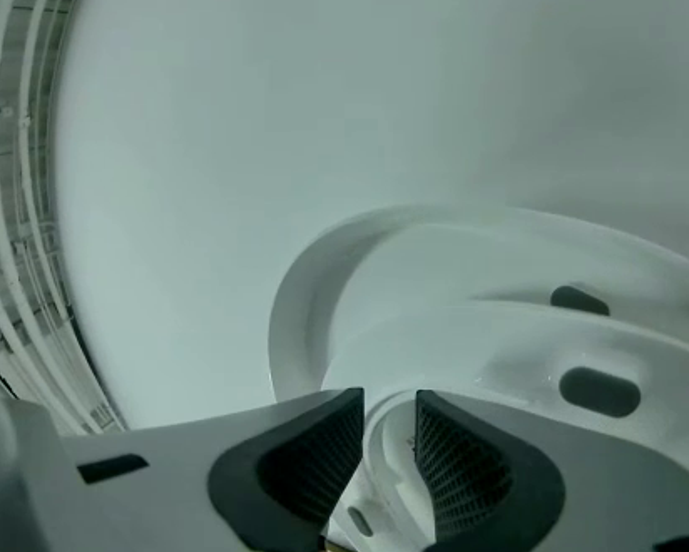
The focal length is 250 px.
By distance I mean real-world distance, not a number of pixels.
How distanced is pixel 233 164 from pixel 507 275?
0.31 meters

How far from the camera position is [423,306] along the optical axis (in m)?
0.20

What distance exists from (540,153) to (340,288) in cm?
20.7

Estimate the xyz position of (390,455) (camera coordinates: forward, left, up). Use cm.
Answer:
(24.7, -4.5, -20.3)

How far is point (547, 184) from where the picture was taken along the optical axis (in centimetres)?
13.1

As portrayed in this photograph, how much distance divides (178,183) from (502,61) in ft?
1.42

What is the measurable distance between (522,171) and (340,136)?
0.16 metres

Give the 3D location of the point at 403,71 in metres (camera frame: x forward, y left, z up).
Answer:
(0.174, -0.043, 0.173)

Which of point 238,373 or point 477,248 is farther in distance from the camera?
point 238,373

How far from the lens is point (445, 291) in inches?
7.48

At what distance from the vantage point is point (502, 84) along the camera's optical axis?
134mm

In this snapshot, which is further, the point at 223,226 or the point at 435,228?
the point at 223,226

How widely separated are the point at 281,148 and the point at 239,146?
0.07m

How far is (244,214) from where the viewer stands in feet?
0.98

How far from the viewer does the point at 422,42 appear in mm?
159

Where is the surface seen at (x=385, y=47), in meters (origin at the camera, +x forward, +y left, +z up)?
(0.176, -0.028, 0.201)

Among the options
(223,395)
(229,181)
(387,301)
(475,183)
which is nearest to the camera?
(475,183)

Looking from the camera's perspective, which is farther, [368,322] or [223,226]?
[223,226]

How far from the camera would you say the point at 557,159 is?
4.93 inches

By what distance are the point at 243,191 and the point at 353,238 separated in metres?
0.16

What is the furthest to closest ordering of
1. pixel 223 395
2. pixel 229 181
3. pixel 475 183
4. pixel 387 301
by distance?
pixel 223 395 > pixel 229 181 > pixel 387 301 > pixel 475 183

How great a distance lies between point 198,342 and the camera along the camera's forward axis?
0.43 meters

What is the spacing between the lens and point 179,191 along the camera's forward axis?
35.6 centimetres
